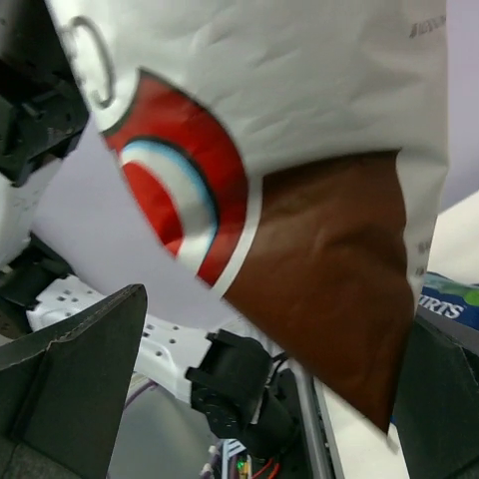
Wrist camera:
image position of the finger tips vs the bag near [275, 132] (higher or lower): lower
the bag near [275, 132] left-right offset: 5 mm to the right
